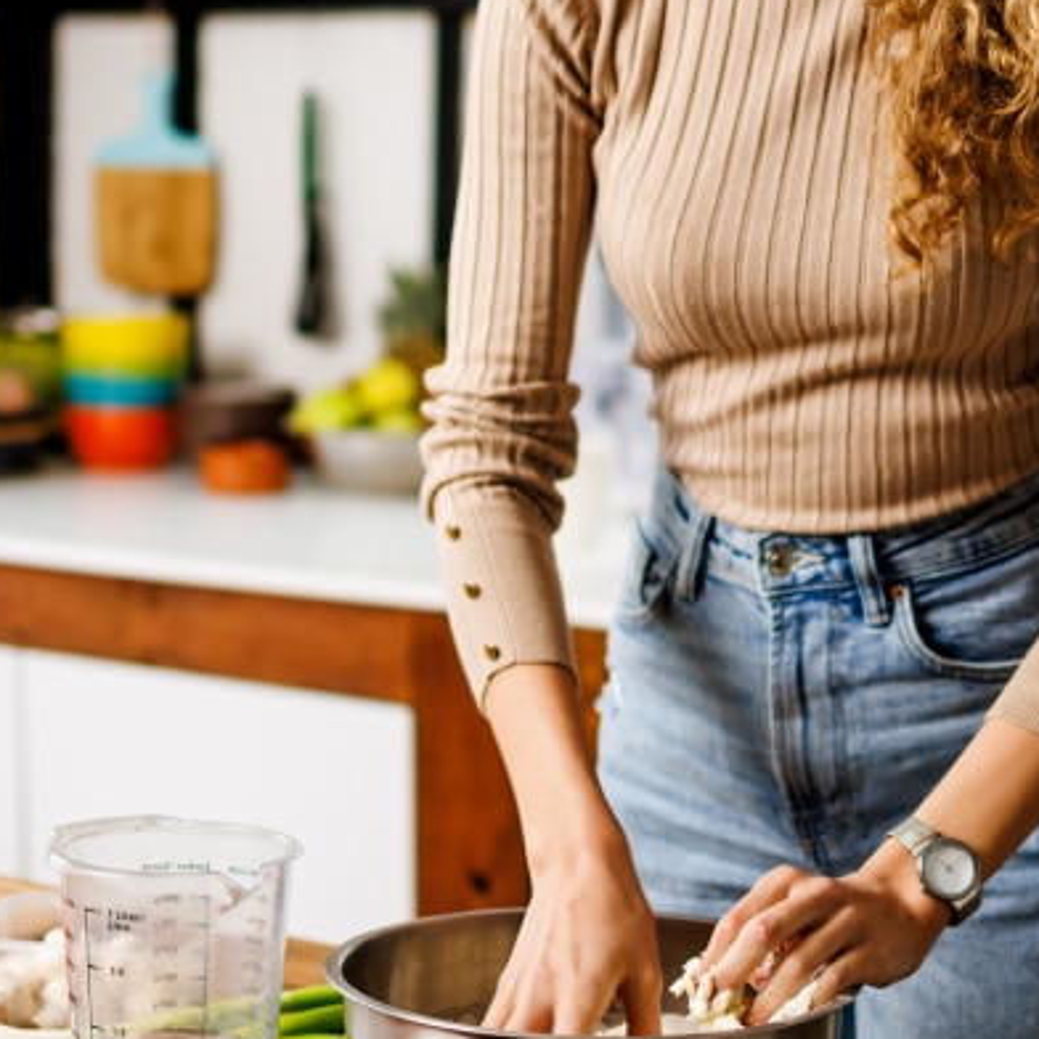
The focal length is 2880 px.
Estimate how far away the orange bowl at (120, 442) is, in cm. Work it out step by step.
Opposite edges: (67, 435), (177, 438)
Physical size ≈ 14.0 cm
Apparent size = √((177 - 67)² + (438 - 435)²) = 110 px
Depth = focal length × physical size / apparent size = 2880 × 14.0 / 110 = 366.5 cm
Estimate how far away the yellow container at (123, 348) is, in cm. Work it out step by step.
Opposite edges: (59, 335), (188, 343)
Physical size ≈ 16.5 cm
Apparent size = √((188 - 59)² + (343 - 335)²) = 129 px
Depth = focal length × physical size / apparent size = 2880 × 16.5 / 129 = 368.4 cm
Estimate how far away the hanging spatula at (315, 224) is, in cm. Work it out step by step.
Opposite edges: (315, 91), (315, 340)
Physical size ≈ 32.0 cm
Apparent size = 340 - 91 = 249 px
Depth = focal length × physical size / apparent size = 2880 × 32.0 / 249 = 370.1 cm
